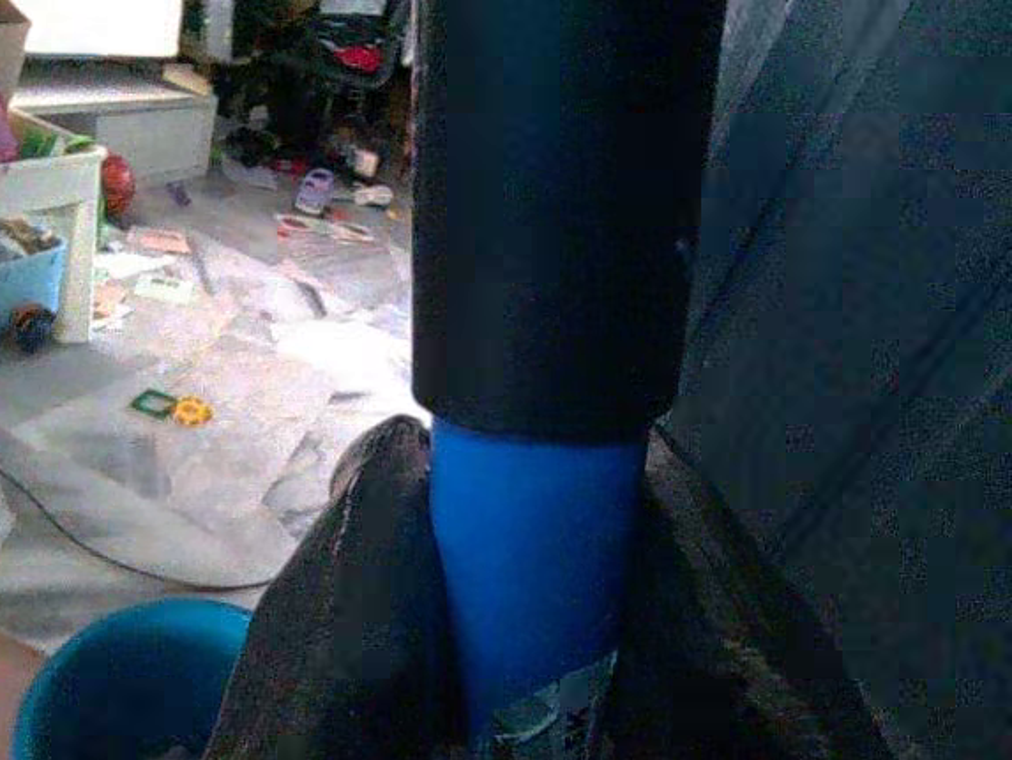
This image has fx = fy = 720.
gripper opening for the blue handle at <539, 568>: 1.7 cm
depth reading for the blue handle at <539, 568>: 6.5 cm
